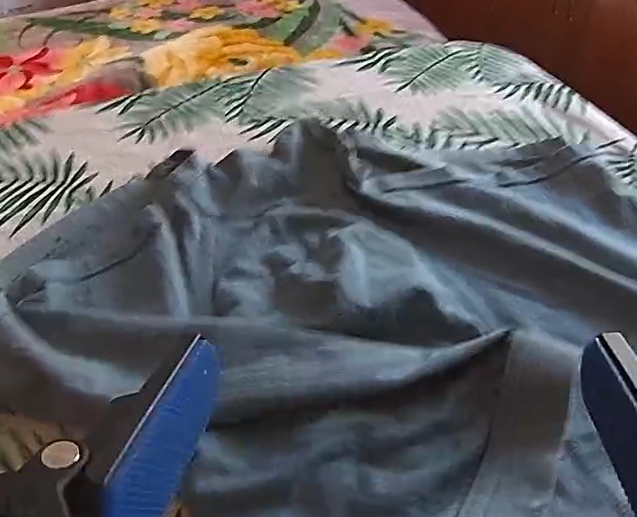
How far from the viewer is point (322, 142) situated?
309 millimetres

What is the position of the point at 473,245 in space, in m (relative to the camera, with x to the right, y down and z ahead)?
(0.076, -0.006, 0.266)

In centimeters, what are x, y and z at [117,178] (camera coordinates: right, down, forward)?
(-11.8, -4.4, 30.7)

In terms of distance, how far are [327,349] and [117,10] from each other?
1.189 metres

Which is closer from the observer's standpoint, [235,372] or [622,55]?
[235,372]

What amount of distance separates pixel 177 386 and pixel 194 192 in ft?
0.632

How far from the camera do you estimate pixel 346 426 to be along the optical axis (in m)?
0.196

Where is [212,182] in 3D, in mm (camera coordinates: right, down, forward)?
(-57, -40, 290)

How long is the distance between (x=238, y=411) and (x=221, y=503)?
0.118 feet

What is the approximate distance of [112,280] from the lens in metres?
0.243

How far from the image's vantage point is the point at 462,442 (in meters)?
0.192

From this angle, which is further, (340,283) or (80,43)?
(80,43)

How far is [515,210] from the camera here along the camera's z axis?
28.4cm

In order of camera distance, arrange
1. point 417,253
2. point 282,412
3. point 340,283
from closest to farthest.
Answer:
point 282,412 < point 340,283 < point 417,253

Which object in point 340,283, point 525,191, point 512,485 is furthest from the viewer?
point 525,191

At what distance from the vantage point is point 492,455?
7.17 inches

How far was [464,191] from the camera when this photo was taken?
29.4cm

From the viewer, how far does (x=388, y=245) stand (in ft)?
0.827

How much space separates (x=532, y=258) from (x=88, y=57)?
0.955 m

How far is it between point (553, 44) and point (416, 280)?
1428 millimetres

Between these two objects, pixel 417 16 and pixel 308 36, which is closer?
pixel 308 36

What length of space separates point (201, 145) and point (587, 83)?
1.328 metres

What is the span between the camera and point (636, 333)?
0.229m
